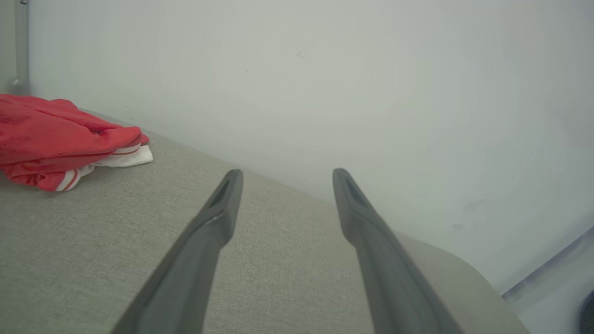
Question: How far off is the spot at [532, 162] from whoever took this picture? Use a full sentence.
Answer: The camera sees the spot at [532, 162] at a depth of 69.6 centimetres.

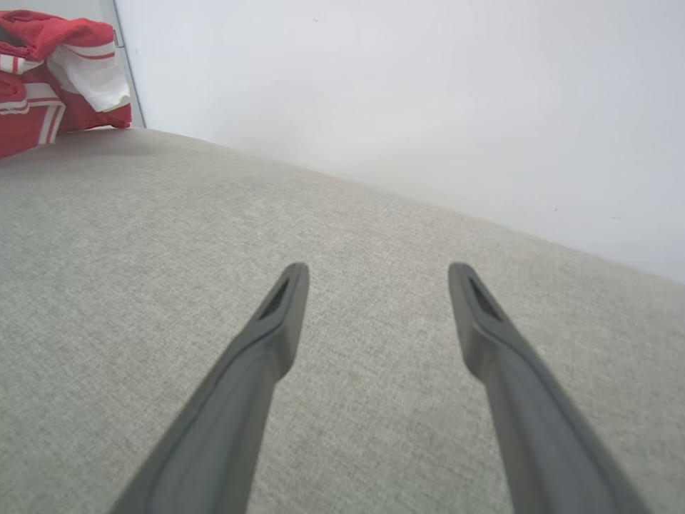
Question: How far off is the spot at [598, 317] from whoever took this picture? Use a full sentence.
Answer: The camera sees the spot at [598, 317] at a depth of 21.1 centimetres.

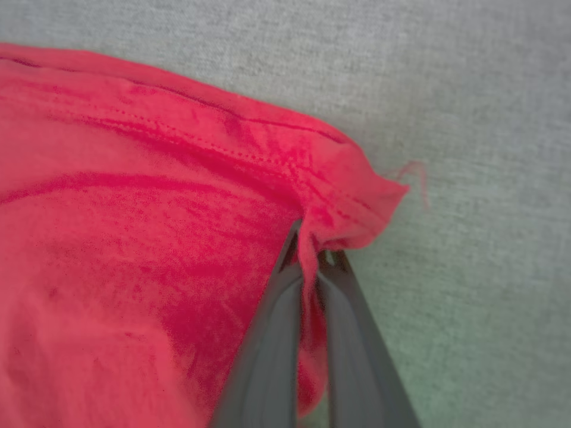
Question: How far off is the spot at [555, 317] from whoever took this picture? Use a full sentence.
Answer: The camera sees the spot at [555, 317] at a depth of 9.7 centimetres.

